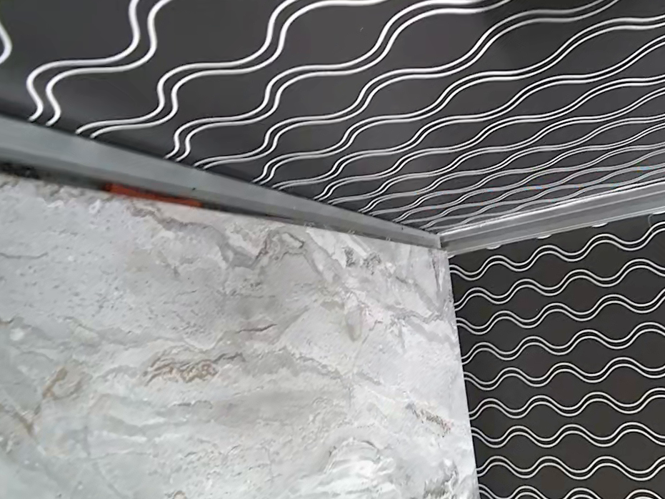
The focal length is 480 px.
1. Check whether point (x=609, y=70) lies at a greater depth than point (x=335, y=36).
Yes.
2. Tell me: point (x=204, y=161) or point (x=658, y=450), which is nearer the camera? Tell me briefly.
Looking at point (x=204, y=161) and point (x=658, y=450), the camera sits closer to point (x=204, y=161).
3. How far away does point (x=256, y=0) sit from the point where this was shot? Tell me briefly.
From the viewpoint of this photo, point (x=256, y=0) is 9.0 inches away.
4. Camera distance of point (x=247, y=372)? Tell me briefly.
Seen from the camera, point (x=247, y=372) lies at a depth of 13.8 inches.
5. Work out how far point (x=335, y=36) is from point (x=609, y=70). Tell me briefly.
The 3D distance between point (x=335, y=36) and point (x=609, y=70) comes to 7.7 inches.
